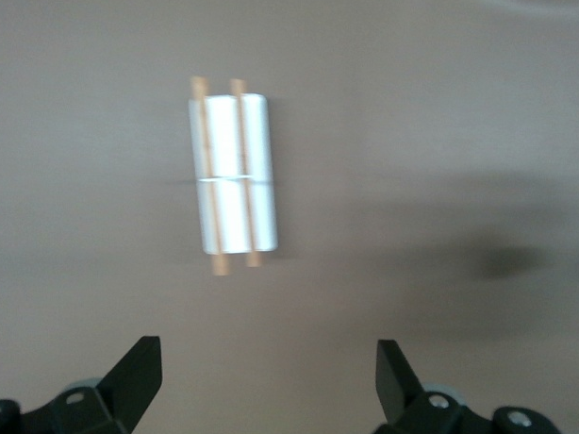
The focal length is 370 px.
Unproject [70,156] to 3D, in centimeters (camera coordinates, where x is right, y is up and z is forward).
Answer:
(-33.5, 9.3, 55.8)

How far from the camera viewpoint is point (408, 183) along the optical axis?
58.3 cm

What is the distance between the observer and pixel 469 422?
10.1 centimetres

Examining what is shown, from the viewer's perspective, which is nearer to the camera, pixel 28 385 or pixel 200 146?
pixel 200 146

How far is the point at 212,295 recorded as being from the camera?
594 mm

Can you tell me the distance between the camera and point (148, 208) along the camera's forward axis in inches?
22.53

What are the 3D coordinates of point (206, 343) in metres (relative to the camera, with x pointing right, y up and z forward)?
(-0.139, -0.211, 0.604)

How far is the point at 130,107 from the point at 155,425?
1.733 ft

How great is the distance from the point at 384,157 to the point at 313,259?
0.198 m

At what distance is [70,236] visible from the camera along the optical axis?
1.880 ft

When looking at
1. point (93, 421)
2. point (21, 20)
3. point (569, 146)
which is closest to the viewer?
point (93, 421)

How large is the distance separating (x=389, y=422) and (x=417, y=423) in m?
0.040

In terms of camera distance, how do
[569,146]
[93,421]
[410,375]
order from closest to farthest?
[93,421] → [410,375] → [569,146]

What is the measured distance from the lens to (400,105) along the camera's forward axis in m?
0.568

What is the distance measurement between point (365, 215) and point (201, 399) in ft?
1.364

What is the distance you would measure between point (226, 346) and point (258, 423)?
15.2cm

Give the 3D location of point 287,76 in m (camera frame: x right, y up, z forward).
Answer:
(-0.004, 0.212, 0.556)

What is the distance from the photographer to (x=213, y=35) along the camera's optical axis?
1.785ft

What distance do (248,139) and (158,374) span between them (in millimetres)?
394

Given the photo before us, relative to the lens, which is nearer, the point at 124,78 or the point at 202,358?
the point at 124,78

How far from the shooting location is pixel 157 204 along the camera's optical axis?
0.572 meters

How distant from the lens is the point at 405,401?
0.113 metres
